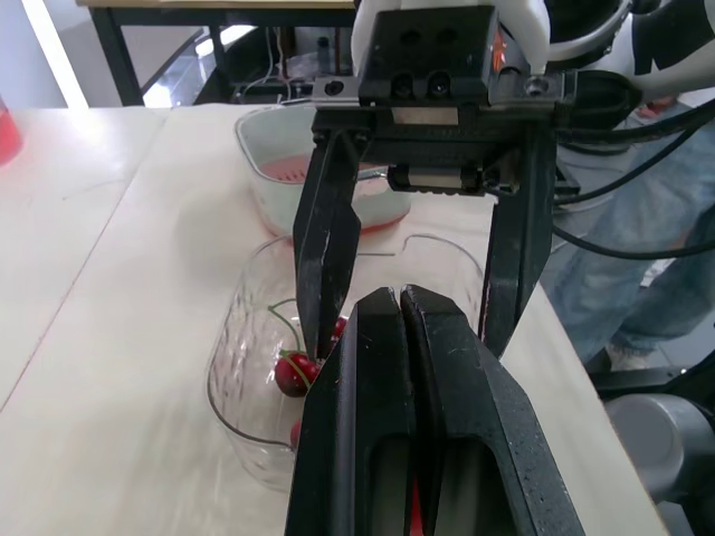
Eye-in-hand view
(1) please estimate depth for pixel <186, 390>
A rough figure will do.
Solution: approximately 29 cm
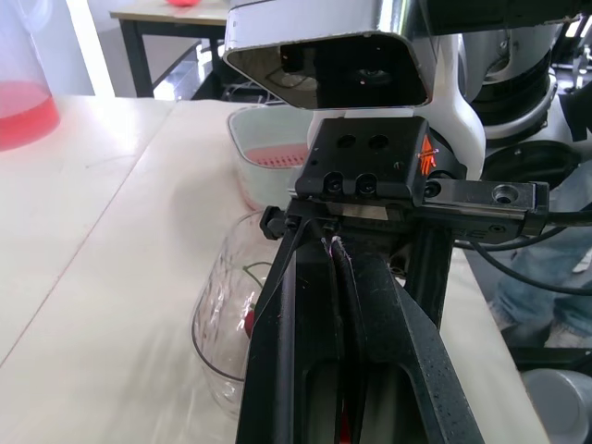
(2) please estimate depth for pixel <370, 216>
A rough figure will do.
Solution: approximately 12 cm
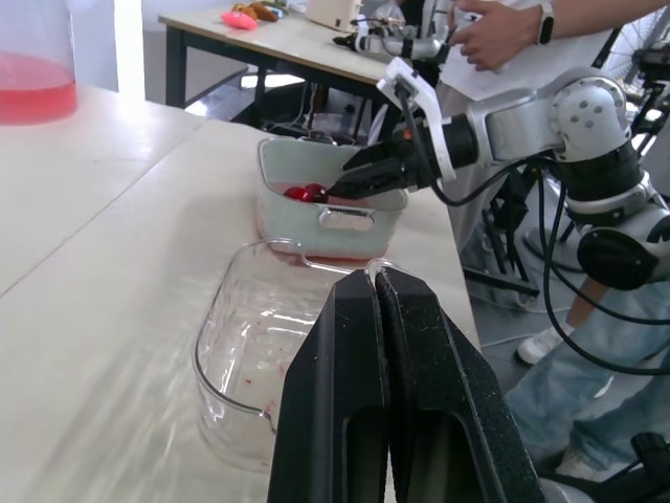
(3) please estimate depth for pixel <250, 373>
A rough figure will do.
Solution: approximately 29 cm
